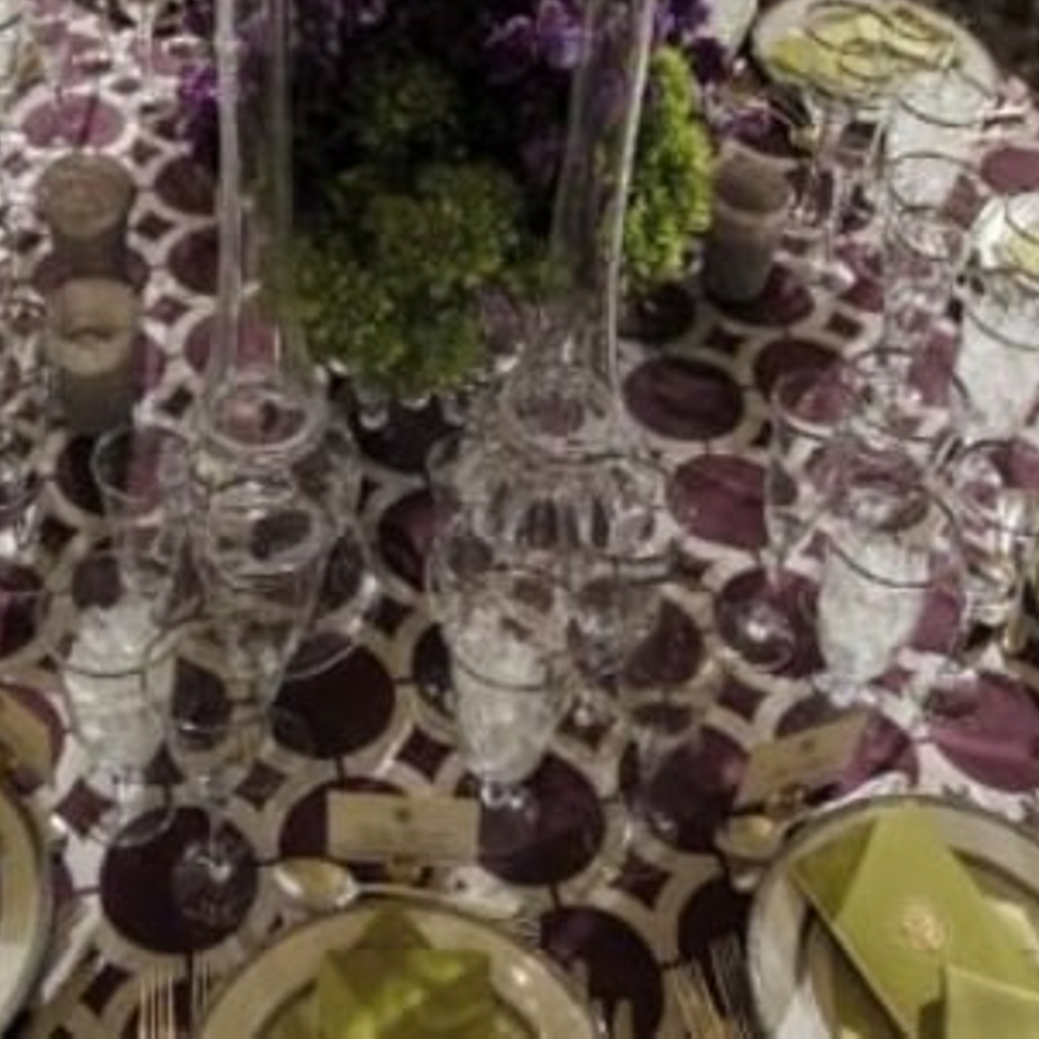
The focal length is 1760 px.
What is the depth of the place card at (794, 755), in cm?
115.4
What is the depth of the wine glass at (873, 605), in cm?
124.8
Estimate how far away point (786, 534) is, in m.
1.36
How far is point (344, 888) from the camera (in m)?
1.13
